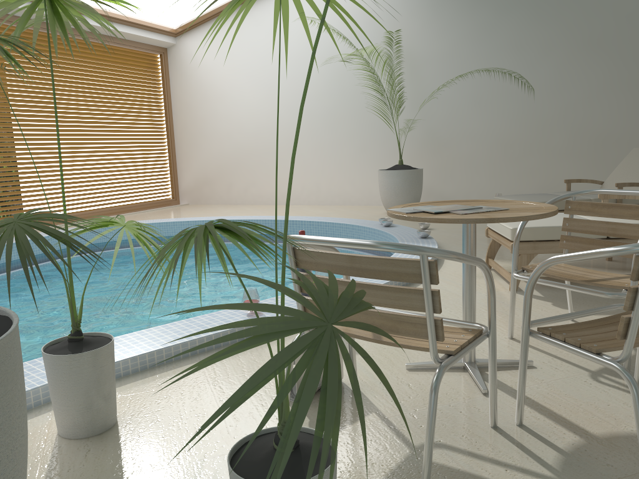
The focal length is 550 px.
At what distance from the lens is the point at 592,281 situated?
8.15ft

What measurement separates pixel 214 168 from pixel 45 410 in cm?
866

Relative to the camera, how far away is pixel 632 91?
7.52m

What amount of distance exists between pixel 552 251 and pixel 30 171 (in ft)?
24.8

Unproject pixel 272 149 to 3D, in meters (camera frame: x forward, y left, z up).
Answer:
(10.00, 0.85, 1.63)

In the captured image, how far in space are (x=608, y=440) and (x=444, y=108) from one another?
734 cm

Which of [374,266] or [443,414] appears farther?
[443,414]

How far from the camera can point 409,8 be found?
8.58m

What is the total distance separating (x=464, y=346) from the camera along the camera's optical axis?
1.76 metres

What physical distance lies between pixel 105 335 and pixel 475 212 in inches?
59.9

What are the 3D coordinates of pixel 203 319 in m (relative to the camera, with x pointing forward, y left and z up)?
(3.10, 0.65, -0.45)

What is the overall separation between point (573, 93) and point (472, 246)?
21.4 ft

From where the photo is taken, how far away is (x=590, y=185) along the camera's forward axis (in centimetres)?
792

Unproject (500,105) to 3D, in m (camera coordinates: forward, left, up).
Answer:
(8.25, -2.69, 2.00)

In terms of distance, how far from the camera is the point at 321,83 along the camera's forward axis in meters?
9.39

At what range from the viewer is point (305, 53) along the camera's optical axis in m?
9.42

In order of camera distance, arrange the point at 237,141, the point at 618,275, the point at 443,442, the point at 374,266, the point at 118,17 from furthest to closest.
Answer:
1. the point at 237,141
2. the point at 118,17
3. the point at 618,275
4. the point at 443,442
5. the point at 374,266

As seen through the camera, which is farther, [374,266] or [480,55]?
[480,55]

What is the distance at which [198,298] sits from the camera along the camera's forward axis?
15.9 feet

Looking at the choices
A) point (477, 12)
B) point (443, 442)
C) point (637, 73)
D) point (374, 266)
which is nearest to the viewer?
point (374, 266)

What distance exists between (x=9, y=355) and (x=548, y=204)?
2053 millimetres

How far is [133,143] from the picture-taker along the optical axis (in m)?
10.2

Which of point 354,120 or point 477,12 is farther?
point 354,120
